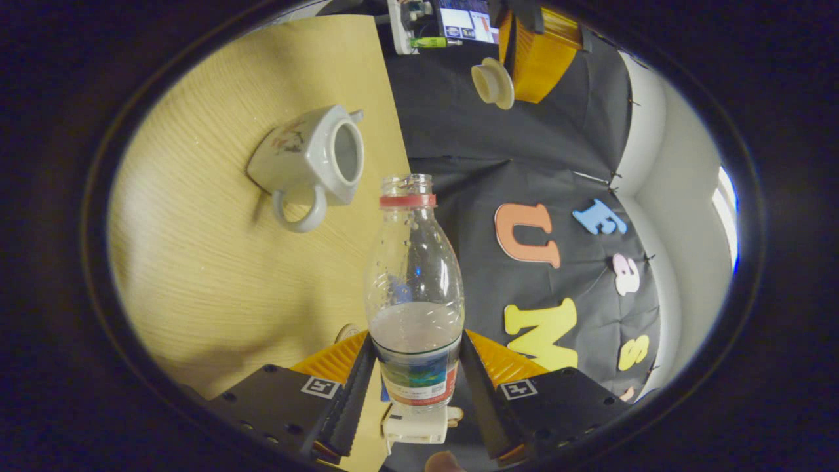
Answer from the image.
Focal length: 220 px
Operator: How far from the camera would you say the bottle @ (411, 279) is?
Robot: approximately 10.3 centimetres
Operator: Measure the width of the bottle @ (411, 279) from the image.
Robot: approximately 5.2 centimetres
